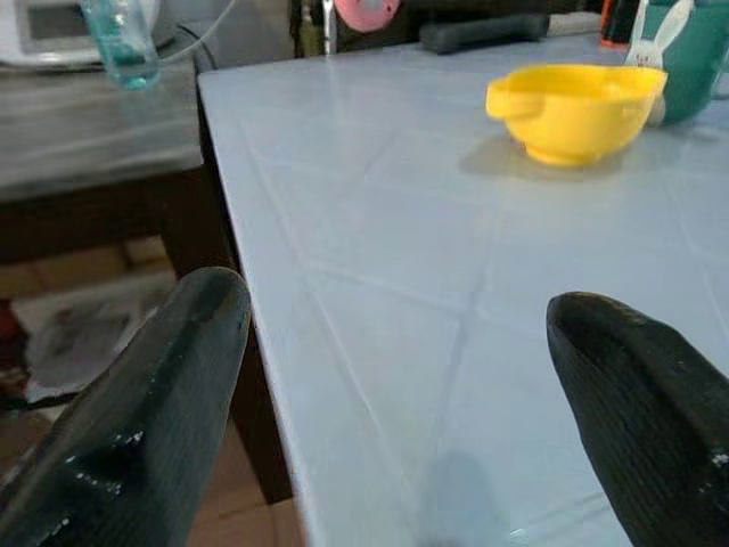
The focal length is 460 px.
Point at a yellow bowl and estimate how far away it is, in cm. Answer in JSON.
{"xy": [573, 114], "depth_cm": 30.4}
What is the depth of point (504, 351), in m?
0.199
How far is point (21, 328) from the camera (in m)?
1.011
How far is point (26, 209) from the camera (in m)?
0.406
